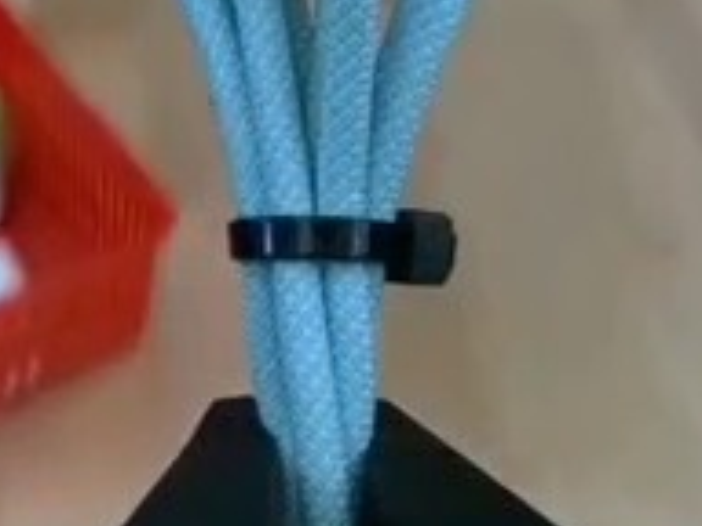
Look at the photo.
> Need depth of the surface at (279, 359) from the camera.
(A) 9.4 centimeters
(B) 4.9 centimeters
A
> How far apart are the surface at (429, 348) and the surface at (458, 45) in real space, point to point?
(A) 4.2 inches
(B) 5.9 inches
B
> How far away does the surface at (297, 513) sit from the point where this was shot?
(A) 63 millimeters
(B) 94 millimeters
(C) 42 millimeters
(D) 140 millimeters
B
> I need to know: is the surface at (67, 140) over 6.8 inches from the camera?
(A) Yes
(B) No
A
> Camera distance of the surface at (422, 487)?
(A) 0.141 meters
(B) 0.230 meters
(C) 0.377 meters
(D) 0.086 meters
D
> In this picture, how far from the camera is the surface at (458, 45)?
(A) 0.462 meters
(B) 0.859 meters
A
